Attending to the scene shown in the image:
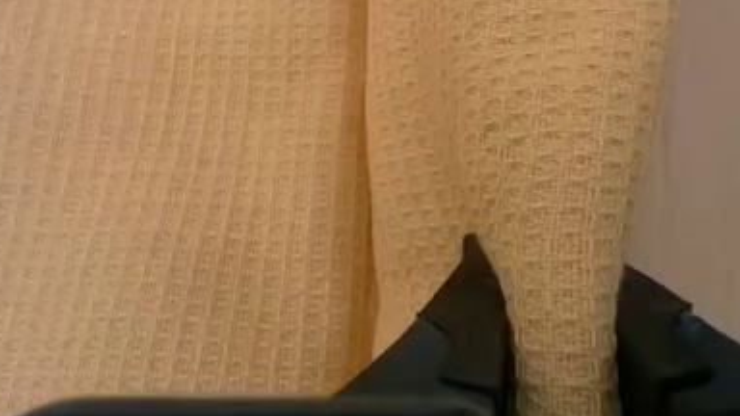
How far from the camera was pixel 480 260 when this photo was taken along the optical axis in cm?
9.3

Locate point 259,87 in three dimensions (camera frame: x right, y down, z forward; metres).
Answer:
(-0.024, -0.026, 0.140)

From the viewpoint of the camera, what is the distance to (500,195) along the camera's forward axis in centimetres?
8.7

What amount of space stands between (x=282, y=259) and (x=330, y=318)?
1.5cm

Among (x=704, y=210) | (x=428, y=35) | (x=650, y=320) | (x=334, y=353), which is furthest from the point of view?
(x=704, y=210)

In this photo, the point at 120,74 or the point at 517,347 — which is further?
the point at 120,74

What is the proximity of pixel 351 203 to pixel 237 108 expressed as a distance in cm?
3.3

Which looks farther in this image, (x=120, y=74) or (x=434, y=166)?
(x=120, y=74)

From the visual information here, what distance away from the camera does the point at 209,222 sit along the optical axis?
13.4 cm

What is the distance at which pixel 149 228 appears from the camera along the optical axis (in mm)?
134

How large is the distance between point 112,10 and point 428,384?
0.393 feet

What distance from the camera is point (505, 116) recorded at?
88 mm

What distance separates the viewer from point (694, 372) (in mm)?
57

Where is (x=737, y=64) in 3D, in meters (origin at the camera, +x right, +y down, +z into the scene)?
(0.106, -0.041, 0.165)

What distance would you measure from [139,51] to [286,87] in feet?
0.107

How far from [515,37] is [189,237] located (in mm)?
79

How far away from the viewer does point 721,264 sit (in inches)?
6.01

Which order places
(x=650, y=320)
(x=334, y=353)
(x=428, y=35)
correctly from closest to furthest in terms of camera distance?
(x=650, y=320)
(x=428, y=35)
(x=334, y=353)

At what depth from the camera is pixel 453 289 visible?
8.2 centimetres

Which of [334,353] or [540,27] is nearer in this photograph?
[540,27]

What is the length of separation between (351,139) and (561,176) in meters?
0.061

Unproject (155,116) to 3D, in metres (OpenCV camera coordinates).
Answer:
(-0.045, -0.020, 0.140)

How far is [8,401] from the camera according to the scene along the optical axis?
0.419 feet
